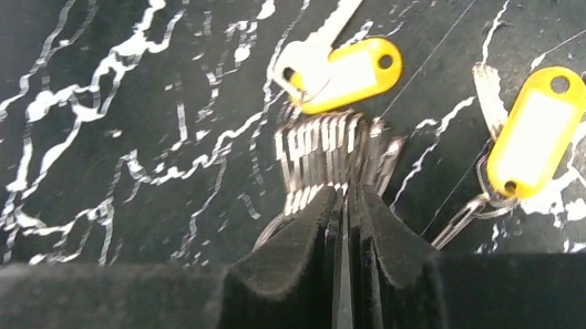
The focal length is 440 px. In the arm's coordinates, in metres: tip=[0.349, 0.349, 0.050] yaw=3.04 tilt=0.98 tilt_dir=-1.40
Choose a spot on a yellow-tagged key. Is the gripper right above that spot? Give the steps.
Yellow-tagged key: pixel (537, 132)
Going straight down, the gripper lands at: (354, 182)
Offset right in the picture ≈ 0.066 m
Offset up in the picture ≈ 0.019 m
Picture right, in the arm's axes = (cos(yaw), sin(yaw)) = (cos(3.04), sin(3.04)) = (-0.995, 0.101)
Picture up, in the arm's axes = (-sin(yaw), cos(yaw)) = (-0.101, -0.995)
Move = offset right × picture right + offset up × picture up = 0.066 × (-0.995, 0.101) + 0.019 × (-0.101, -0.995) = (-0.068, -0.012) m
Goal = tip + move = (0.349, 0.349) + (-0.068, -0.012) = (0.281, 0.337) m
Distance to move = √((-0.068)² + (-0.012)²) = 0.069 m
Lined up (within 0.02 m)? 0.069 ≥ 0.02, so no
